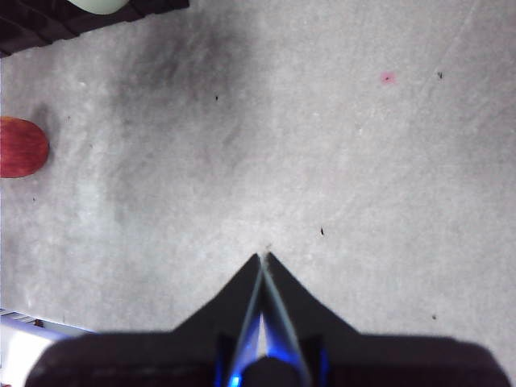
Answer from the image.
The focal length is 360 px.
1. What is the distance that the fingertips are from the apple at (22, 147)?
~0.411 m.
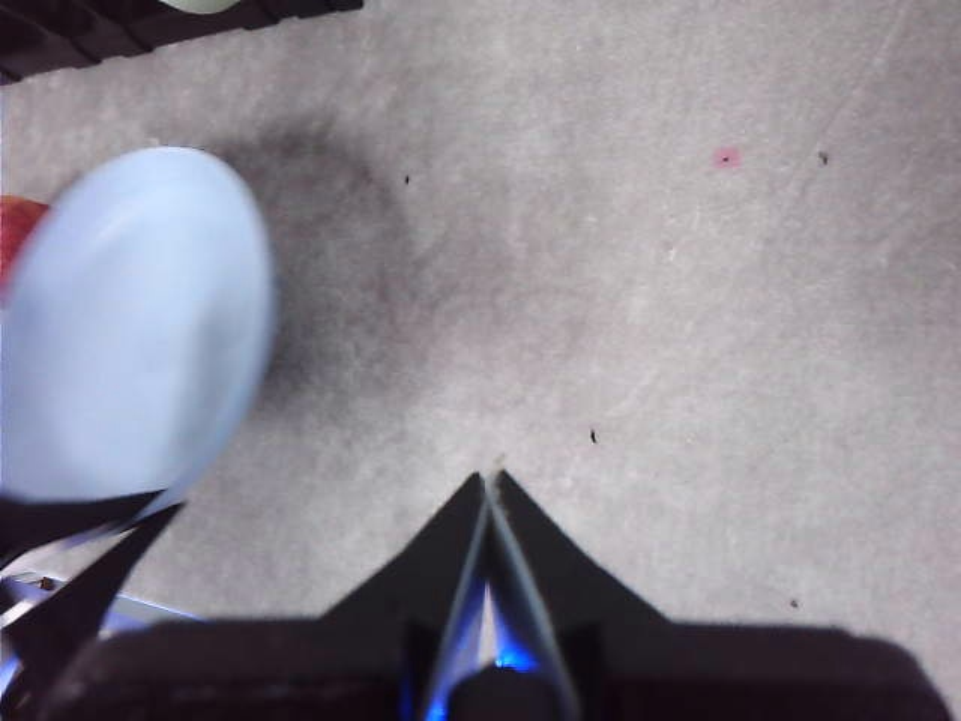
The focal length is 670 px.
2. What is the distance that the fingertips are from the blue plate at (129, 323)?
~0.287 m.
